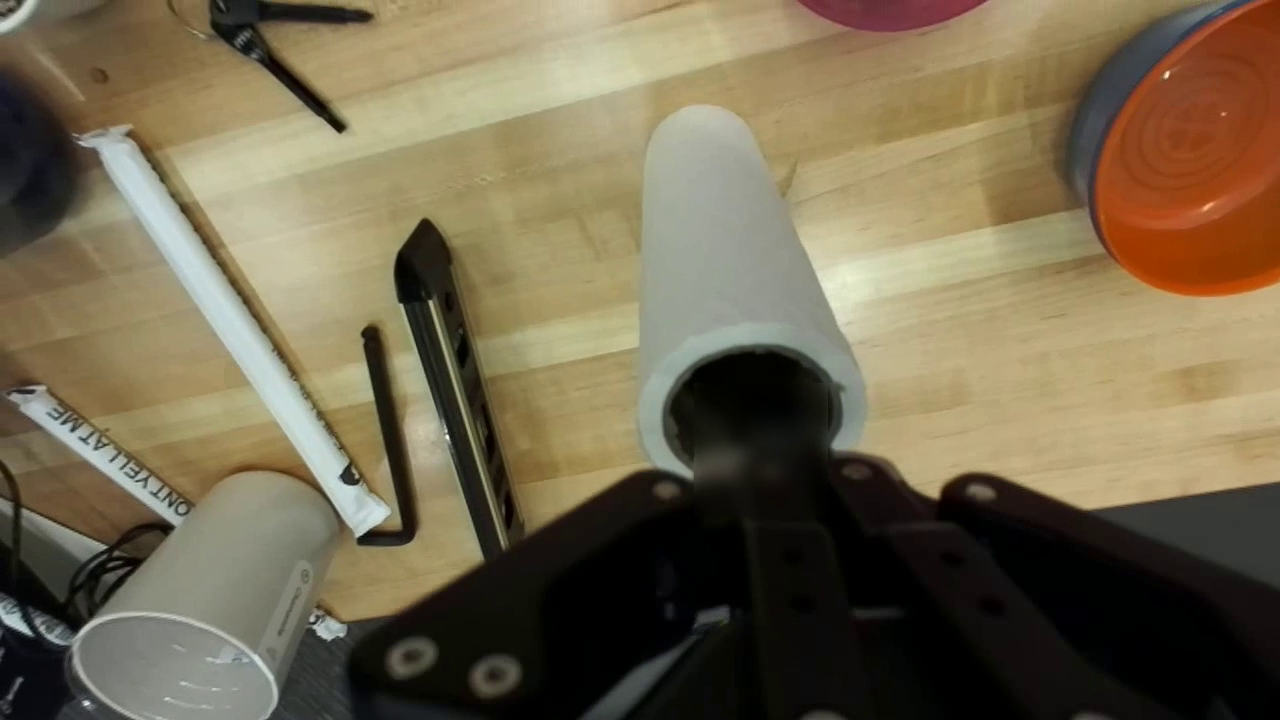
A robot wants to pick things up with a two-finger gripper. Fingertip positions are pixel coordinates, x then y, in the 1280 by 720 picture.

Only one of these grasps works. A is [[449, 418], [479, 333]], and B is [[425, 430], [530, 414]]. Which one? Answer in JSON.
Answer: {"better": "B", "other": "slips"}

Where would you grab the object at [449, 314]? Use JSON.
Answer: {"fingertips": [[405, 366], [521, 390]]}

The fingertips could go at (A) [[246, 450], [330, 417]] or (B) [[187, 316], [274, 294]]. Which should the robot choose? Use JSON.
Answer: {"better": "B", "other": "off_balance"}

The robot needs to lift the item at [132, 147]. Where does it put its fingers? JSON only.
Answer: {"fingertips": [[234, 394], [324, 360]]}

